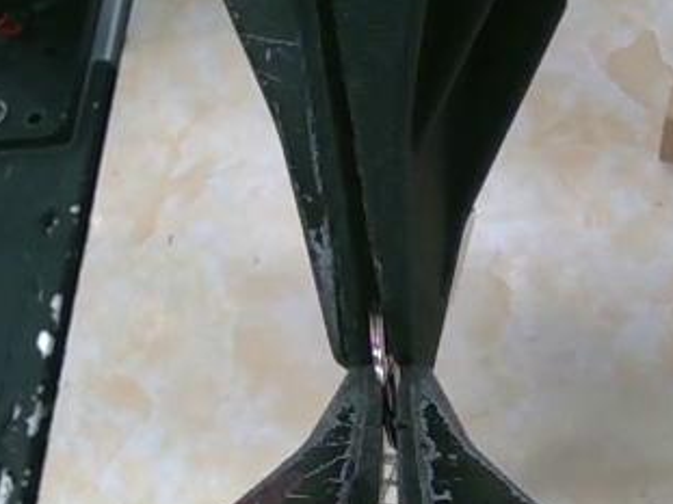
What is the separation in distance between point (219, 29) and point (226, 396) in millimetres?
188

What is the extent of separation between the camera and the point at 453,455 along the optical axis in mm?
103

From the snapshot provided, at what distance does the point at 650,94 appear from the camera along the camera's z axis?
393 mm

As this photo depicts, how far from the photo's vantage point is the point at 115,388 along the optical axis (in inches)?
15.06

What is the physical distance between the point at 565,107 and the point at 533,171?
0.04 metres

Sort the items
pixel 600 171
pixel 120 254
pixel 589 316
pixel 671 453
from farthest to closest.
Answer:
pixel 120 254 > pixel 600 171 > pixel 589 316 > pixel 671 453

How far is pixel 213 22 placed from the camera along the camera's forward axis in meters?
0.46

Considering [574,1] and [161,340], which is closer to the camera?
[161,340]

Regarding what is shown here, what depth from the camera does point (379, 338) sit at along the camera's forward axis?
0.482 feet

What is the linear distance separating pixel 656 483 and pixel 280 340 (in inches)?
6.03

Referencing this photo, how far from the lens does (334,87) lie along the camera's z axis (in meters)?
0.13

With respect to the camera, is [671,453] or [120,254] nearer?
[671,453]

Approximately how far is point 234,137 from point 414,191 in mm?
298

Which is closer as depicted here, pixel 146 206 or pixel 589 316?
pixel 589 316

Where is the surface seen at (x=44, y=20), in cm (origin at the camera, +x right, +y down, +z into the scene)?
(-14.1, -11.3, 47.2)

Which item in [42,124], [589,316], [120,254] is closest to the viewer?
[589,316]

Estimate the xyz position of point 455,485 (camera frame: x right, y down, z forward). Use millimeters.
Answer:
(12, 24, 94)

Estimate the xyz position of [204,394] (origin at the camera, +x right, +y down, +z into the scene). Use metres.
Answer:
(-0.051, 0.056, 0.373)

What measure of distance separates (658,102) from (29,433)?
29.2 centimetres

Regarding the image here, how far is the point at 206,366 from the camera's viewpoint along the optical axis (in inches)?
14.91

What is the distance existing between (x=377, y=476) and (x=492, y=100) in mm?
81

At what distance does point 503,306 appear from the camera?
0.36m

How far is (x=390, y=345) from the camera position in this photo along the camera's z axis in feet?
0.48
